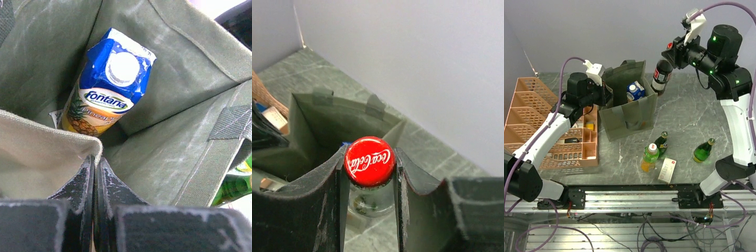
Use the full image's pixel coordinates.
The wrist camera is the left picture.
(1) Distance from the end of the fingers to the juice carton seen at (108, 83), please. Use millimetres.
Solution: 98 millimetres.
